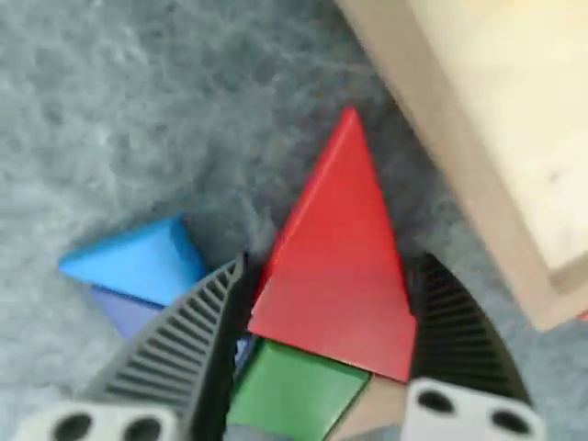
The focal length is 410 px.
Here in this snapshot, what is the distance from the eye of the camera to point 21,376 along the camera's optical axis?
13.9cm

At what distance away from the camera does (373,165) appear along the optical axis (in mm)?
100

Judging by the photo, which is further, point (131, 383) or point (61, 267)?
point (61, 267)

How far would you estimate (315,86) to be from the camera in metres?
0.09

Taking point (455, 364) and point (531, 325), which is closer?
point (455, 364)

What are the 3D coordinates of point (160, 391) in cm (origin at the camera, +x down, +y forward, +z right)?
(3.2, 7.9, -2.5)

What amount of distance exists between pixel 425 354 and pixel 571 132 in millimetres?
60

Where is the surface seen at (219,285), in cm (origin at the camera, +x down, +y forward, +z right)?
(1.6, 10.6, -1.9)

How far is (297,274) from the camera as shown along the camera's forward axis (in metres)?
0.11

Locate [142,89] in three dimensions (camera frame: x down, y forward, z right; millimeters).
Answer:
(-30, 94, -34)

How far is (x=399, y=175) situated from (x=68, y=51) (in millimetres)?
80

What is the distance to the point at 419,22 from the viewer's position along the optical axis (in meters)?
0.09

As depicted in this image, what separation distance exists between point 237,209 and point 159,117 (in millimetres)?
29

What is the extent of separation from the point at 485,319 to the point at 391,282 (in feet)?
0.08

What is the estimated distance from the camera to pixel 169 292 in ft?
0.36

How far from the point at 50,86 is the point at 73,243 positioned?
0.04 metres

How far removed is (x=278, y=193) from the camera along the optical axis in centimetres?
10.5

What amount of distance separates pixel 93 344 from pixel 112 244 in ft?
0.14

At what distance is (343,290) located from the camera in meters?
0.11

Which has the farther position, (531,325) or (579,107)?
(531,325)

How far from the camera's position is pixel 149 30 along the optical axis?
0.09 m
